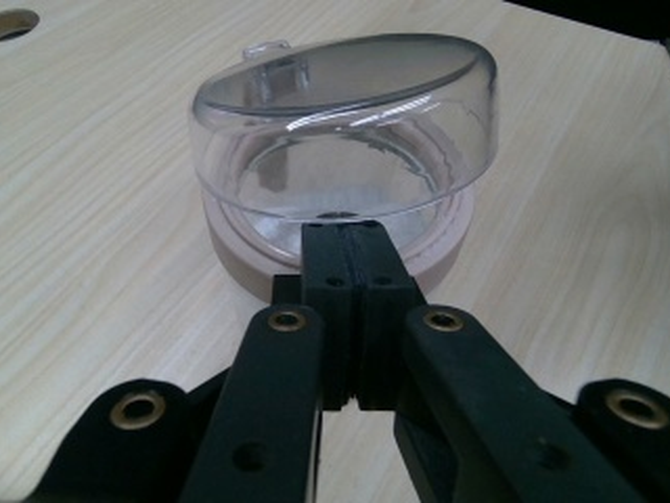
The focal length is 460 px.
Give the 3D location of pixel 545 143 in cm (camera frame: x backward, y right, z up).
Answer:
(-28.5, 12.8, 6.6)

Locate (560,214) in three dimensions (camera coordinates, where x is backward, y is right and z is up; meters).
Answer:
(-0.252, 0.121, 0.020)

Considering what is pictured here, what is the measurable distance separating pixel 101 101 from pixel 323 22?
0.179 metres

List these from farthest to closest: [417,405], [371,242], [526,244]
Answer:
[526,244] > [371,242] > [417,405]

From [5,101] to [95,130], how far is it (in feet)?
0.252

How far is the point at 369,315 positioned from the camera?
8.5cm

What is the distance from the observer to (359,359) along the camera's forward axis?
87 mm

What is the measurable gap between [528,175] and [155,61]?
26.5 cm

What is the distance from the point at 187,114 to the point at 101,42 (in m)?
0.117

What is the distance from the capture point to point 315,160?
0.430 feet

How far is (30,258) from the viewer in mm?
222

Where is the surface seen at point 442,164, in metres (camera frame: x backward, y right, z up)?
(-0.136, 0.032, 0.026)

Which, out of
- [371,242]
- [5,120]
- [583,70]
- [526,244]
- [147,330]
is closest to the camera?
[371,242]

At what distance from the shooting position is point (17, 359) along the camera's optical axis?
19.2 cm

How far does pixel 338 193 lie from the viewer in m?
0.134

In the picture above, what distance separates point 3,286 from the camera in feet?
0.699

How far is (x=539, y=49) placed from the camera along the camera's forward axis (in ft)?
1.126

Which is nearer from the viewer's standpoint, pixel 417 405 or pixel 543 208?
pixel 417 405

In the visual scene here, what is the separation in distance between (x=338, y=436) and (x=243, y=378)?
13.2 centimetres

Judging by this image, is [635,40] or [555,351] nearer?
[555,351]

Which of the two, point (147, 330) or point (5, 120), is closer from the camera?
point (147, 330)

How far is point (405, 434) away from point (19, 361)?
0.622 ft

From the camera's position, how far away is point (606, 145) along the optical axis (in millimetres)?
286
